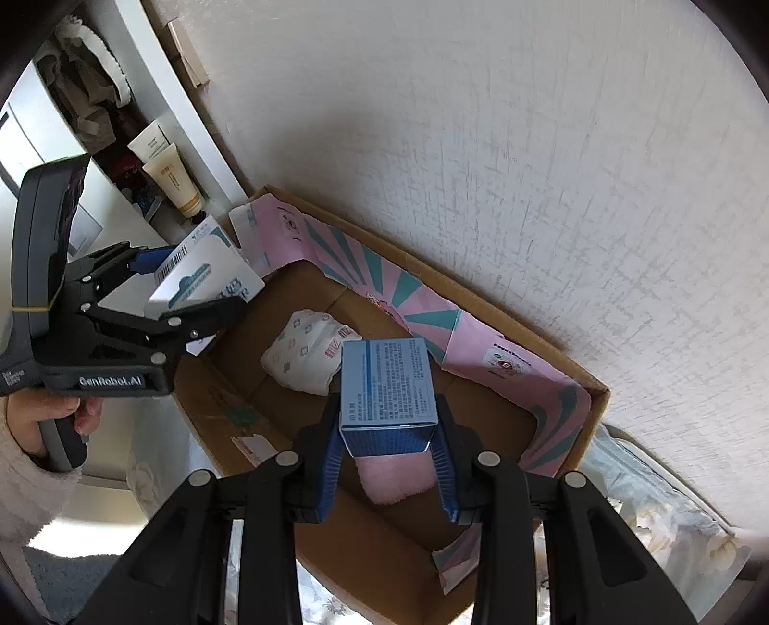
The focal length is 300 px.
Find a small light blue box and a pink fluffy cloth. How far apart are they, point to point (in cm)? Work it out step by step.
Small light blue box: pixel (388, 415), depth ≈ 9.8 cm
Pink fluffy cloth: pixel (388, 478), depth ≈ 18.8 cm
Gap across the image ≈ 7.8 cm
Depth gap = 18.8 − 9.8 = 9.0 cm
Distance = √(gap across the image² + depth gap²) = √(7.8² + 9.0²) = 11.9 cm
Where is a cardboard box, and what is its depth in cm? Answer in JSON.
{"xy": [222, 408], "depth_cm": 19.6}
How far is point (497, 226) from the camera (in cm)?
13.0
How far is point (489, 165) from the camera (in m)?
0.11
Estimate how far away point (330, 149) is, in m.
0.16
